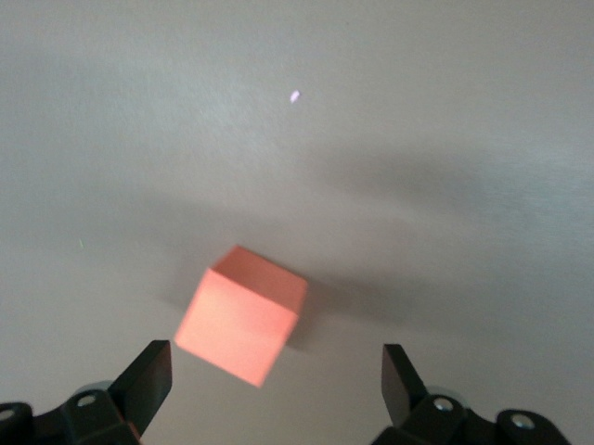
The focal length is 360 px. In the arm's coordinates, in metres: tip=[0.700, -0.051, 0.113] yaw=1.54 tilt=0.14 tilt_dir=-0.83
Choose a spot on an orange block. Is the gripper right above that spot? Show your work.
Orange block: pixel (242, 315)
Spot straight below the gripper: (294, 304)
Offset right in the image ≈ -0.031 m
Offset up in the image ≈ -0.004 m
Image right, in the arm's axes = (cos(yaw), sin(yaw)) = (cos(1.54), sin(1.54)) = (0.031, 1.000)
Image up, in the arm's axes = (-sin(yaw), cos(yaw)) = (-1.000, 0.031)
Move = offset right · image right + offset up · image up = -0.031 · (0.031, 1.000) + (-0.004) · (-1.000, 0.031) = (0.003, -0.031) m
New position = tip + move = (0.700, -0.051) + (0.003, -0.031) = (0.703, -0.082) m
Length of the move = √(0.003² + (-0.031)²) = 0.031 m
Lined up (within 0.02 m)? 0.031 ≥ 0.02, so no
